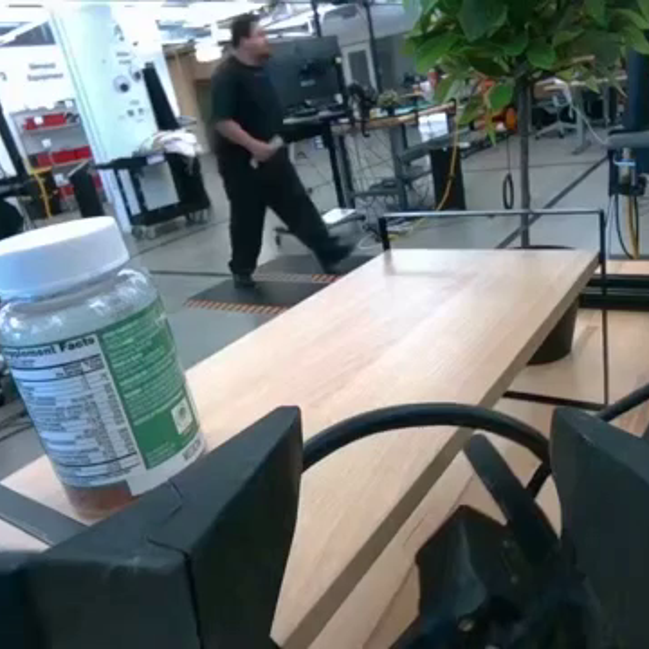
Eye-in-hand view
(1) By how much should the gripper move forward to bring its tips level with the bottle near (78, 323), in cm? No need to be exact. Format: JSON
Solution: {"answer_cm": 10}
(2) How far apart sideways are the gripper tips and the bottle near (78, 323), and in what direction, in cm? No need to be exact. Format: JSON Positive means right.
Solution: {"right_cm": -12}
